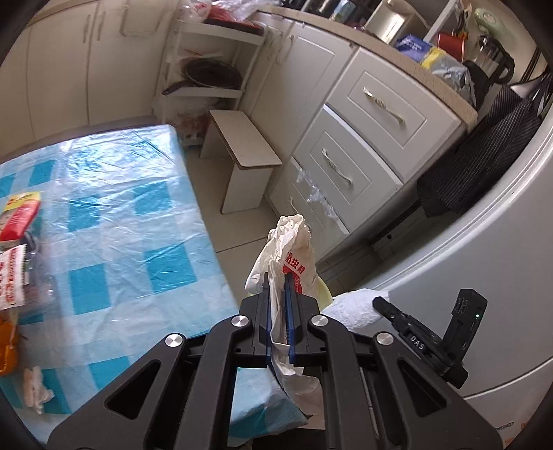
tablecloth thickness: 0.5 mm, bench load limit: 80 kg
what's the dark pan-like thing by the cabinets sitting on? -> a white shelf rack
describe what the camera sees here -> A kitchen seen at a tilt, with a blue patterned tablecloth on the left, white cabinets and drawers, a small bench, and black gripper parts in front of some crumpled whitish plastic.
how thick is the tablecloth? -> The tablecloth is listed as 0.5 mm thick.
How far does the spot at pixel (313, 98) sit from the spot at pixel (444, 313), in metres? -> Roughly 0.666 meters.
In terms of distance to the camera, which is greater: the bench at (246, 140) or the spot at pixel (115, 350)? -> The bench at (246, 140).
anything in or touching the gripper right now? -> looks like a crumpled whitish plastic bag or wrapper
